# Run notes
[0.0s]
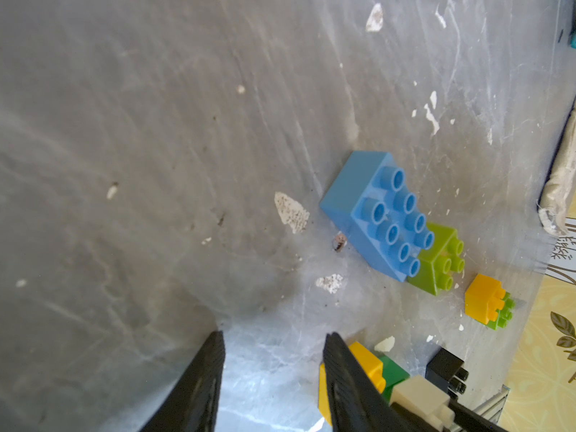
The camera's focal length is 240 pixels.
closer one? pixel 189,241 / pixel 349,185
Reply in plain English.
Weighing pixel 189,241 against pixel 349,185 for camera distance, the nearer is pixel 189,241.
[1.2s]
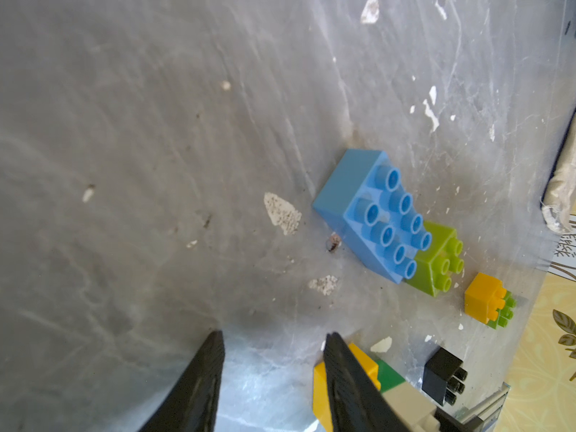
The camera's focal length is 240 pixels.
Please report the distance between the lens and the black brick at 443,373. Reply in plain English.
The distance from the camera to the black brick at 443,373 is 23.0 centimeters.
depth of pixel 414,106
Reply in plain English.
Looking through the camera, pixel 414,106 is about 13.8 centimeters away.
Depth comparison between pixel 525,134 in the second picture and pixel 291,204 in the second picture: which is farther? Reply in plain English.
Measured from the camera, the farther of pixel 525,134 in the second picture and pixel 291,204 in the second picture is pixel 525,134 in the second picture.
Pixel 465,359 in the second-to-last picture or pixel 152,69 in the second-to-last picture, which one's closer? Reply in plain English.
Of pixel 152,69 in the second-to-last picture and pixel 465,359 in the second-to-last picture, the one in front from the camera's view is pixel 152,69 in the second-to-last picture.
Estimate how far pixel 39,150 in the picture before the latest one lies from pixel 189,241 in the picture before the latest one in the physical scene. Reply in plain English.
Measured point to point, pixel 189,241 in the picture before the latest one and pixel 39,150 in the picture before the latest one are 4.4 centimeters apart.
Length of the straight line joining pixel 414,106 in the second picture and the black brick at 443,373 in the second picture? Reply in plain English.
The estimated distance from the black brick at 443,373 in the second picture to pixel 414,106 in the second picture is 22.1 centimeters.
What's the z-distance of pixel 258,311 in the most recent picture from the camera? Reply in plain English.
The depth of pixel 258,311 in the most recent picture is 10.5 centimeters.
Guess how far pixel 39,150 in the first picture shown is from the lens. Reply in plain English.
Pixel 39,150 in the first picture shown appears at a camera distance of 5.3 centimeters.
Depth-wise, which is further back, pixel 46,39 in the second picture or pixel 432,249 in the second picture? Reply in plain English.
Given pixel 46,39 in the second picture and pixel 432,249 in the second picture, the farther one from the lens is pixel 432,249 in the second picture.
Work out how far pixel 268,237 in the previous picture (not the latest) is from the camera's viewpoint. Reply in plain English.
The distance between the lens and pixel 268,237 in the previous picture (not the latest) is 10.0 centimeters.
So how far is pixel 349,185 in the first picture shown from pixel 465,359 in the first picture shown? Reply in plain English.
Measured in 3D, the distance from pixel 349,185 in the first picture shown to pixel 465,359 in the first picture shown is 33.8 centimeters.
